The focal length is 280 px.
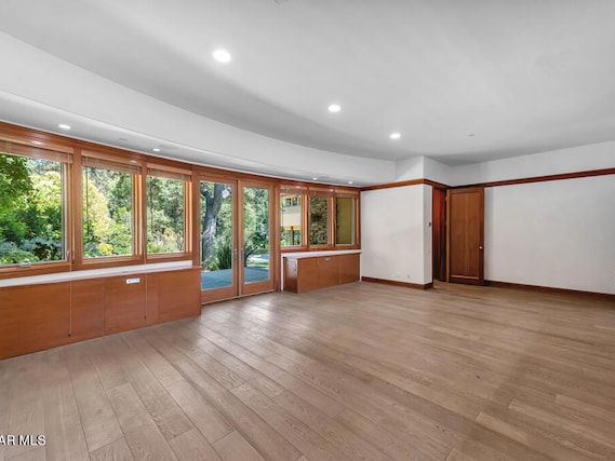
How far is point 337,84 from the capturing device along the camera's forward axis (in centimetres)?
319

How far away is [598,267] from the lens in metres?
5.46

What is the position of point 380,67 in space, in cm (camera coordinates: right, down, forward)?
(74, -164, 286)

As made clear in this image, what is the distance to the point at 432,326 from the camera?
13.1ft

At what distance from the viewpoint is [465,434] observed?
6.28 ft

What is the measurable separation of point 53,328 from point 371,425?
3.67 metres

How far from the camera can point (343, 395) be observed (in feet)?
7.74

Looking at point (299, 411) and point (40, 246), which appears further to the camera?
point (40, 246)

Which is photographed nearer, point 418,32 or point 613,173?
point 418,32

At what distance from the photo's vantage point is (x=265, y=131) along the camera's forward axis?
4.71m

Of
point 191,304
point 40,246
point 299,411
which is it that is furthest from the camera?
point 191,304

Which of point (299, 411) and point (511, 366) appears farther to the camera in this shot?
point (511, 366)

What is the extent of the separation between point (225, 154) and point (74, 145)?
6.08 ft

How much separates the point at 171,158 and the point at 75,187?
4.37 feet

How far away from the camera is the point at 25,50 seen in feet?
8.40

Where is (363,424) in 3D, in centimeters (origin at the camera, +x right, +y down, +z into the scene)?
(40, 138, 202)

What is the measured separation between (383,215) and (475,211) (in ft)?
7.29

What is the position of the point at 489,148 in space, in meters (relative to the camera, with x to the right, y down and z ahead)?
(3.67, -1.66, 5.72)

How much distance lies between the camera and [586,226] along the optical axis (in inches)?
219

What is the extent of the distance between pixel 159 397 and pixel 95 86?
10.3 ft

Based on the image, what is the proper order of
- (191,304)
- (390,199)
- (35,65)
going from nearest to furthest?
(35,65), (191,304), (390,199)

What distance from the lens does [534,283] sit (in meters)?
6.22

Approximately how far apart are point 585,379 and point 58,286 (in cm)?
558
